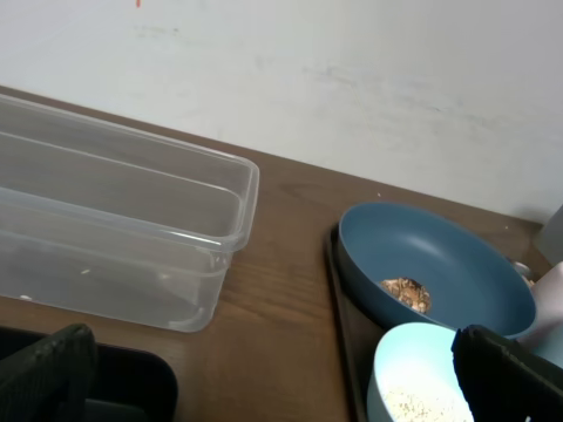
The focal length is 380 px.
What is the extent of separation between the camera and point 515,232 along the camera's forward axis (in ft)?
2.01

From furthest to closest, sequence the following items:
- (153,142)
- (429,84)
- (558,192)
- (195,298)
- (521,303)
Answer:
(558,192)
(429,84)
(521,303)
(153,142)
(195,298)

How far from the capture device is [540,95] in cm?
57.0

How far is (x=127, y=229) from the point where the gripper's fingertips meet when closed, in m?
0.16

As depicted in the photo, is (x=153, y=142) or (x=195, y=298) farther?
(x=153, y=142)

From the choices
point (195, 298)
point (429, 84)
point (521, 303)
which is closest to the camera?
point (195, 298)

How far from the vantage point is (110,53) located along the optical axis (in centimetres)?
52.5

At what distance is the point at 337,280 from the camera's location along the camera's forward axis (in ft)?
1.23

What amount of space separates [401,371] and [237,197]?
0.19 m

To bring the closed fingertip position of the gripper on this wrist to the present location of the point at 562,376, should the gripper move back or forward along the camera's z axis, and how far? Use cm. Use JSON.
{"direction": "back", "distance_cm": 2.9}

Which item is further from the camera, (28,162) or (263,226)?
(263,226)

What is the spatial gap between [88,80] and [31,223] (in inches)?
15.44

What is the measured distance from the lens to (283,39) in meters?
0.52

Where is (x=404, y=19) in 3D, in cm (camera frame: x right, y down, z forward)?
(16.5, -25.9, 51.3)

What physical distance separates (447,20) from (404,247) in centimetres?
31.9

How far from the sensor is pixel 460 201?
25.77 inches

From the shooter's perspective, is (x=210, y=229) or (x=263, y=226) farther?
(x=263, y=226)

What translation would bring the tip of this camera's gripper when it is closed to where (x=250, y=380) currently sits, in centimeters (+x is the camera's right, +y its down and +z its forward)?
(-2.0, 8.6, 17.2)

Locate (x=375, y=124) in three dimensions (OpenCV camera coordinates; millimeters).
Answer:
(144, -132, 583)

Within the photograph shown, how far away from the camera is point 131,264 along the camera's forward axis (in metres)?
0.24

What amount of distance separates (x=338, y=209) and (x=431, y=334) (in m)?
0.25

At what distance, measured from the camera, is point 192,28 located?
51.2 cm

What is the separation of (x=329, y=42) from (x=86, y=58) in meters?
0.34

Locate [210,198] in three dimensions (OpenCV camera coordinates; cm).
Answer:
(-6.7, -1.1, 35.7)

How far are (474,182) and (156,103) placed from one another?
0.53m

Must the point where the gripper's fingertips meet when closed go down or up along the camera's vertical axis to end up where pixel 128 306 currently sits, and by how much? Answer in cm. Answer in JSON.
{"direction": "down", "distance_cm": 3.4}

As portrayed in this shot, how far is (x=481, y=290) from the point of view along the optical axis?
40.7cm
